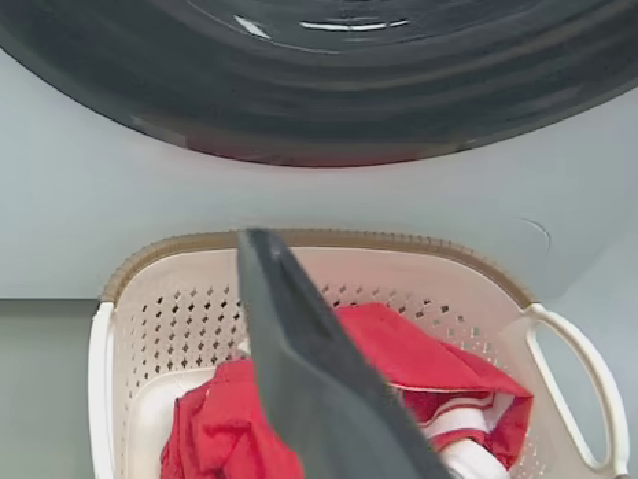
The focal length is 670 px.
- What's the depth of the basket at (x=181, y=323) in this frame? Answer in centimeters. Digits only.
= 50.4
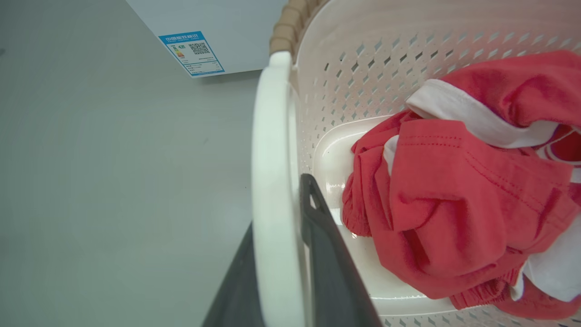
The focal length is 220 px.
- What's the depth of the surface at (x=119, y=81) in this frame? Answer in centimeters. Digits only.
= 32.9
